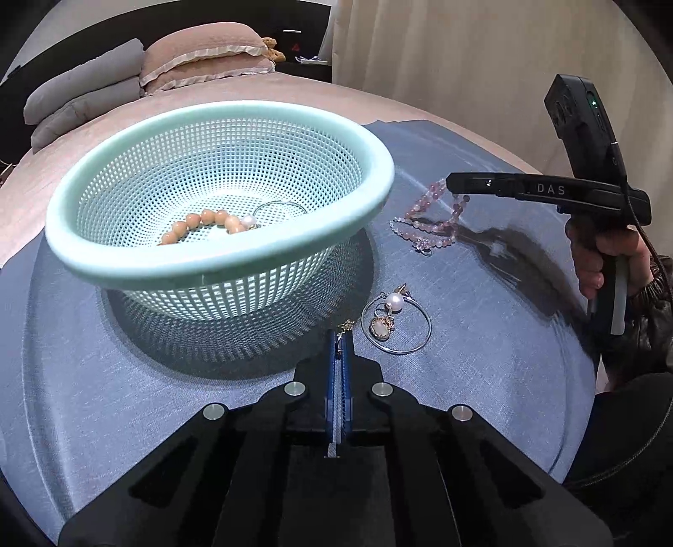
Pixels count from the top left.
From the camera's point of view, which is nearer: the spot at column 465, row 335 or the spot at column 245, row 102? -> The spot at column 465, row 335
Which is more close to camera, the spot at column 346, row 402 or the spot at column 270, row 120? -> The spot at column 346, row 402
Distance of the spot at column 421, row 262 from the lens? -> About 18.7cm
